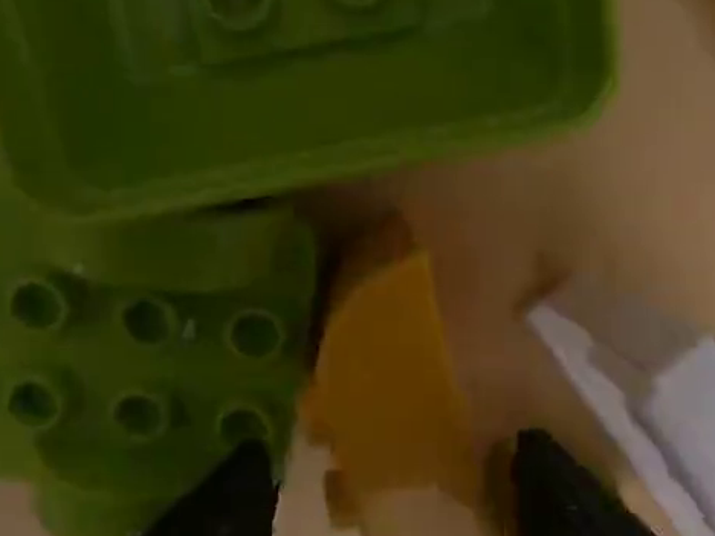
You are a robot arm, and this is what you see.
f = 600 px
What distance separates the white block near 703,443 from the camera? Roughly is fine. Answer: 0.08 m
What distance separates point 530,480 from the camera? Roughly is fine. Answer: 0.09 m
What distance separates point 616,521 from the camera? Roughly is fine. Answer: 0.06 m
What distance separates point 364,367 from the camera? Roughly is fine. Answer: 0.09 m
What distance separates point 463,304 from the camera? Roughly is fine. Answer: 0.12 m
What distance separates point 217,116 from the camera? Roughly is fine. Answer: 0.08 m
